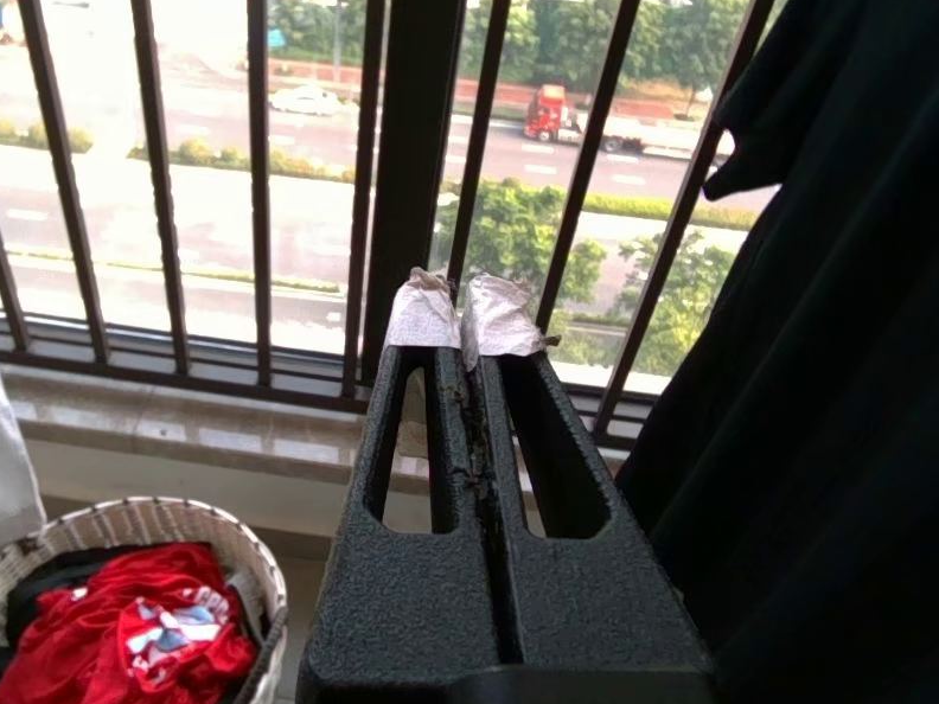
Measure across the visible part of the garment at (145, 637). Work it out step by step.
True size ≈ 25.3 cm
Endpoints: (21, 637), (248, 637)
Size in pixels = 248 - 21 = 227 px
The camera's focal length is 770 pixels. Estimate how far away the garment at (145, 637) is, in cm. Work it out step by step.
Depth = focal length · true size / size in pixels = 770 · 25.3 / 227 = 85.8 cm
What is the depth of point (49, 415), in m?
1.21
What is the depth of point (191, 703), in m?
0.81
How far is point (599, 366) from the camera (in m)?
1.10
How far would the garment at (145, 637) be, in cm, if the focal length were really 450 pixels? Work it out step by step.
Depth = focal length · true size / size in pixels = 450 · 25.3 / 227 = 50.2 cm
